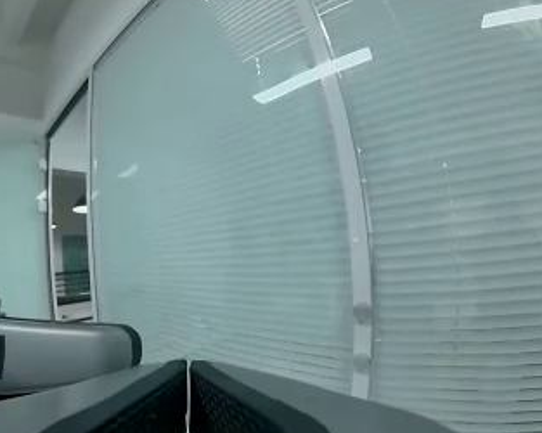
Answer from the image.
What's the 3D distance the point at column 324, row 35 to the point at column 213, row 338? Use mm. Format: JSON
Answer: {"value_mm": 805}
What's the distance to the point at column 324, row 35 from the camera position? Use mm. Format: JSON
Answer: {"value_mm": 570}
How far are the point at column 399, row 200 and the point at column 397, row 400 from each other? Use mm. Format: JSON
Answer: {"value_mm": 377}
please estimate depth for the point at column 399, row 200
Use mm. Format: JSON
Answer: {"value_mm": 491}
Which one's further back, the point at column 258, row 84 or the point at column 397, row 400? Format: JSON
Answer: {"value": "point at column 258, row 84"}
